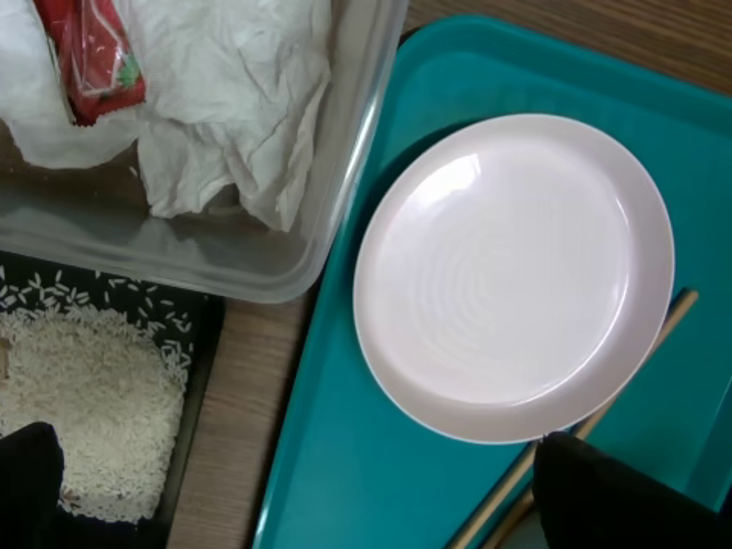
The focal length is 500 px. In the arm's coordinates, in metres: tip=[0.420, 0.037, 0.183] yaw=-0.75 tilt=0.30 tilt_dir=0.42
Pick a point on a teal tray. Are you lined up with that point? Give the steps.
Teal tray: pixel (378, 485)
Where the gripper would land: (258, 276)
Gap right in the image ≈ 0.076 m
Gap up in the image ≈ -0.136 m
Image right, in the arm's axes = (cos(yaw), sin(yaw)) = (cos(-0.75), sin(-0.75)) = (0.732, -0.682)
Image up, in the arm's axes = (-sin(yaw), cos(yaw)) = (0.682, 0.732)
Move = gap right · image right + gap up · image up = 0.076 · (0.732, -0.682) + (-0.136) · (0.682, 0.732) = (-0.037, -0.151) m
Goal = tip + move = (0.420, 0.037) + (-0.037, -0.151) = (0.383, -0.114) m
Length of the move = √((-0.037)² + (-0.151)²) = 0.155 m
Lined up (within 0.02 m)? 0.155 ≥ 0.02, so no
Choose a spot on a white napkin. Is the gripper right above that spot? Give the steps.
White napkin: pixel (229, 52)
Where the gripper would land: (258, 276)
Gap right in the image ≈ -0.014 m
Gap up in the image ≈ 0.110 m
Image right, in the arm's axes = (cos(yaw), sin(yaw)) = (cos(-0.75), sin(-0.75)) = (0.732, -0.682)
Image up, in the arm's axes = (-sin(yaw), cos(yaw)) = (0.682, 0.732)
Move = gap right · image right + gap up · image up = -0.014 · (0.732, -0.682) + 0.110 · (0.682, 0.732) = (0.065, 0.090) m
Goal = tip + move = (0.420, 0.037) + (0.065, 0.090) = (0.485, 0.127) m
Length of the move = √(0.065² + 0.090²) = 0.111 m
Lined up (within 0.02 m)? 0.111 ≥ 0.02, so no
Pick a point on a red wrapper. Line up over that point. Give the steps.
Red wrapper: pixel (93, 55)
Where the gripper would land: (258, 276)
Gap right in the image ≈ -0.073 m
Gap up in the image ≈ 0.106 m
Image right, in the arm's axes = (cos(yaw), sin(yaw)) = (cos(-0.75), sin(-0.75)) = (0.732, -0.682)
Image up, in the arm's axes = (-sin(yaw), cos(yaw)) = (0.682, 0.732)
Move = gap right · image right + gap up · image up = -0.073 · (0.732, -0.682) + 0.106 · (0.682, 0.732) = (0.019, 0.127) m
Goal = tip + move = (0.420, 0.037) + (0.019, 0.127) = (0.439, 0.164) m
Length of the move = √(0.019² + 0.127²) = 0.128 m
Lined up before the move (within 0.02 m)? 0.128 ≥ 0.02, so no
